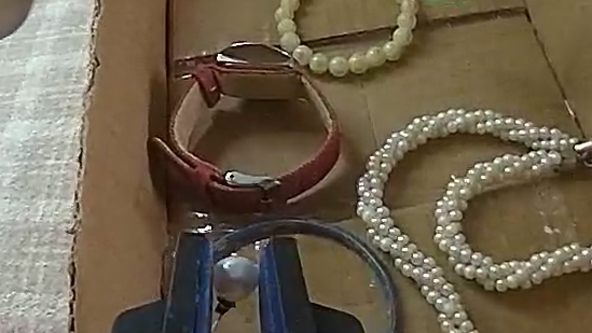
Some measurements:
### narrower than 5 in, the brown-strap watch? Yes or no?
yes

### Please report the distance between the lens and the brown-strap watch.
9.4 in

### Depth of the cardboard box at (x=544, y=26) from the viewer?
9.7 in

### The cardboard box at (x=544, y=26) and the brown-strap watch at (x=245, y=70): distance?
4.8 in

